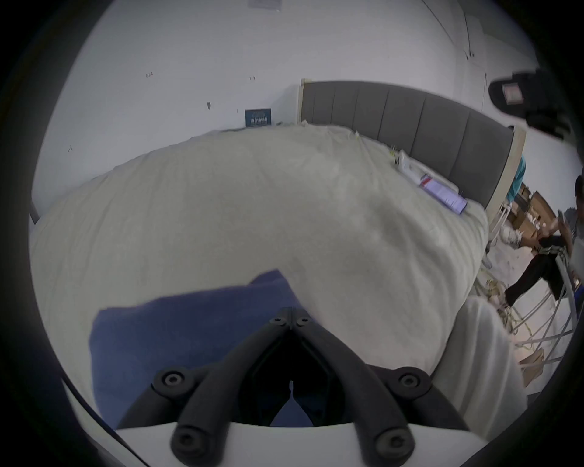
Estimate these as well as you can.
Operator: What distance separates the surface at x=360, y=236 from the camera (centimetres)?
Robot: 24.1
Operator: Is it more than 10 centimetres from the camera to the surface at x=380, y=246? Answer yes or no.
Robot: Yes.
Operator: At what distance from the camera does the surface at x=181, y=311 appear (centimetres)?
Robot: 13.6
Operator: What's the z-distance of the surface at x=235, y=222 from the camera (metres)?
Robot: 0.244
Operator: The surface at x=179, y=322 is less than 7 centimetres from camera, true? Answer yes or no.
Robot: No.
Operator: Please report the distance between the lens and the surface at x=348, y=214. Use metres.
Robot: 0.277
